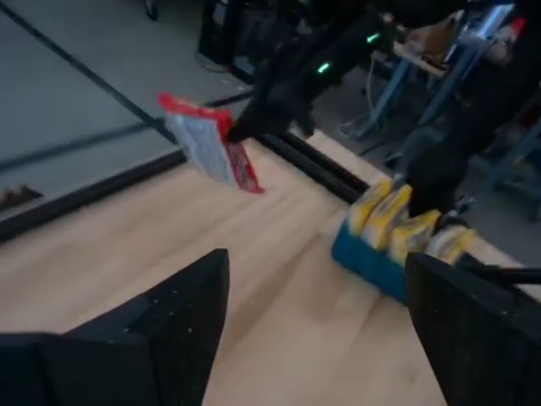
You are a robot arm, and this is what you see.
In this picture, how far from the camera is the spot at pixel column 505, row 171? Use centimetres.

290.9

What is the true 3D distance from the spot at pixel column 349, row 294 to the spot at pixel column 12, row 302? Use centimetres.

41.4

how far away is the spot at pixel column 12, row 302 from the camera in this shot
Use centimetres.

38.5

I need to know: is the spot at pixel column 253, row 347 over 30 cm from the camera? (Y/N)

Y

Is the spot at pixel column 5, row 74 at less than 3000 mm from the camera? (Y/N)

Y

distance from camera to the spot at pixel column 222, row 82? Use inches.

116.7

